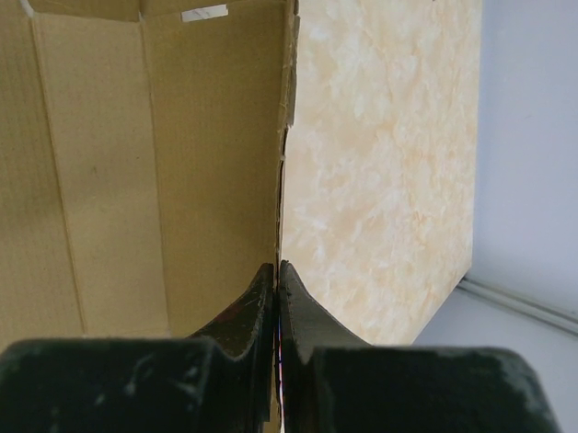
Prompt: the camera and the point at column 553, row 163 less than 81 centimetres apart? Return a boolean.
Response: true

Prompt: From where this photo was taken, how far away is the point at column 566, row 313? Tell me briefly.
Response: I'd estimate 60.5 centimetres.

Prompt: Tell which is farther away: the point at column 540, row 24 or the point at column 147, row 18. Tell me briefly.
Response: My answer is the point at column 540, row 24.

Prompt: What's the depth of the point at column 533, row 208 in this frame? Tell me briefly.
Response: I'd estimate 55.2 centimetres.

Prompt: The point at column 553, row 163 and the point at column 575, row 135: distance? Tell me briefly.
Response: That's roughly 4.7 centimetres.

